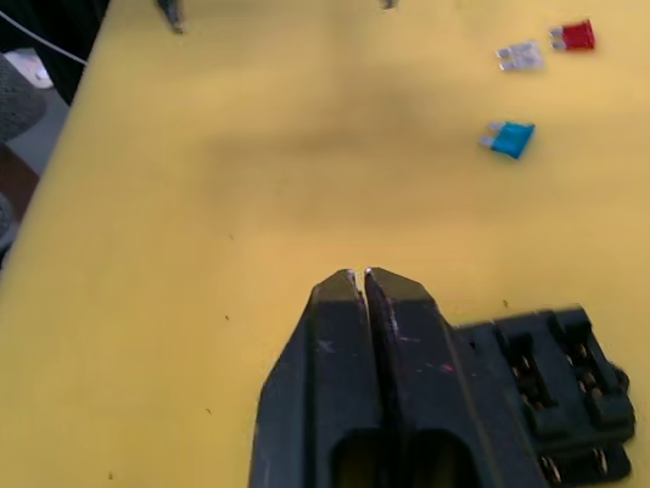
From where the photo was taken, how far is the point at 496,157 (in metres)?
0.211

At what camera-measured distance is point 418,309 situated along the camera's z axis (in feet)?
0.243

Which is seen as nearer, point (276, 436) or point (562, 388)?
point (276, 436)

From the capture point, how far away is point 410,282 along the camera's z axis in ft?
0.283

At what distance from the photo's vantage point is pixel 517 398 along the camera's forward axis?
0.131 metres

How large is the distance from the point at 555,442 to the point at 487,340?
31 millimetres

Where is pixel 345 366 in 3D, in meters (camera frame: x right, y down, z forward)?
(0.003, 0.016, 0.064)

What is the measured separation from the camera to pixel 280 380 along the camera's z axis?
0.215ft

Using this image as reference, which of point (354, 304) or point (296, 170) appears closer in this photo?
point (354, 304)

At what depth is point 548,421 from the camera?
0.125 meters

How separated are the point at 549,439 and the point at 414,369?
0.084 m

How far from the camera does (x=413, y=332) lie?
7.0cm

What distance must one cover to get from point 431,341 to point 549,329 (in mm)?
90

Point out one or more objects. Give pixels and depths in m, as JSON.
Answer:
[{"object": "pale grey fuse", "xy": [520, 57], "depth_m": 0.244}]

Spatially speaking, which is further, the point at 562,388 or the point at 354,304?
the point at 562,388

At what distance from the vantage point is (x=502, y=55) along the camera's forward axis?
247 mm

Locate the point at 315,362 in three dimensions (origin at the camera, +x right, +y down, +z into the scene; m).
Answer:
(-0.001, 0.016, 0.065)

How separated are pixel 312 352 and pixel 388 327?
12 mm
